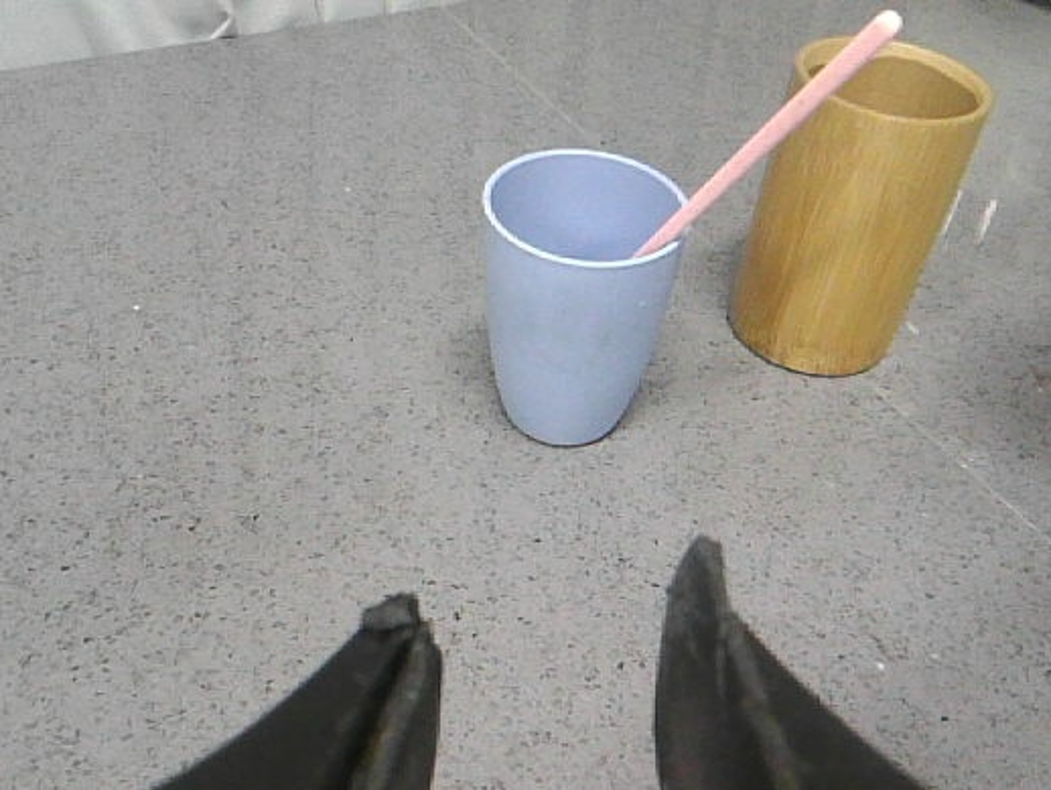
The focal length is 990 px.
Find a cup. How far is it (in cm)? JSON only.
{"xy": [575, 305], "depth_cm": 35.8}
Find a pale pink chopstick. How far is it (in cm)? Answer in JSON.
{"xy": [692, 208], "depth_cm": 34.5}
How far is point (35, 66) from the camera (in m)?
0.614
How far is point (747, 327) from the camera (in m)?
0.483
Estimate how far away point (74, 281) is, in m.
0.478
